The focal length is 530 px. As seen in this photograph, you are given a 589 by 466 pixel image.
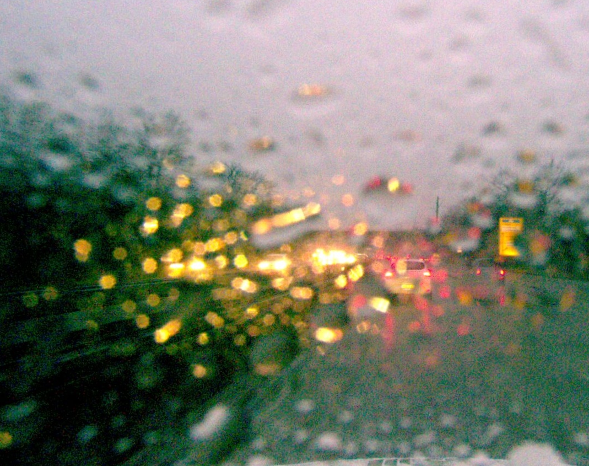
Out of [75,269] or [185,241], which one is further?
[185,241]

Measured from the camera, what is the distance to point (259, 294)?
37.9 feet

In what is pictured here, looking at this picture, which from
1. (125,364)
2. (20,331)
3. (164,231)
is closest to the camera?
(20,331)

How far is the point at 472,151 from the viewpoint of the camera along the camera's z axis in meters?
57.3

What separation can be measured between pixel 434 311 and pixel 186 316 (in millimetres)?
11024

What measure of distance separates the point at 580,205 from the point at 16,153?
49931 mm

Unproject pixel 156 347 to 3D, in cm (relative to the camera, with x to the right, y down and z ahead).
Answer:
(-146, 127, 635)

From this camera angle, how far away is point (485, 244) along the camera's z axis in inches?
2260

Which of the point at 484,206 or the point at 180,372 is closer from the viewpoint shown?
the point at 180,372

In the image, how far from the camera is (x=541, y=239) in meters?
55.1

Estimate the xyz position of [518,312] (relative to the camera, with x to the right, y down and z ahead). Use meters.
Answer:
(24.96, 8.80, 55.57)

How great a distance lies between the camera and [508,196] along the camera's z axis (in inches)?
2224

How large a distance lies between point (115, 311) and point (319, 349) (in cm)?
378

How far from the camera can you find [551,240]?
54623mm

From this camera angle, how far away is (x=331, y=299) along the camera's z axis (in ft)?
59.5

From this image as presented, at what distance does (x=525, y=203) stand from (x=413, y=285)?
44390mm

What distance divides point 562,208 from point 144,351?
5732 centimetres

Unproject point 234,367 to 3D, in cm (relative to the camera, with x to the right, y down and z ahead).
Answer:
(-73, 178, 741)

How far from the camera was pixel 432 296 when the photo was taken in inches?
680

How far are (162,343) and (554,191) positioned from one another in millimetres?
56894

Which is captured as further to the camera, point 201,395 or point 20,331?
point 201,395

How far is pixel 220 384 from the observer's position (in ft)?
21.1

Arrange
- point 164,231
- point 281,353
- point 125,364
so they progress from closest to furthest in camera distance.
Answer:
point 125,364 → point 281,353 → point 164,231
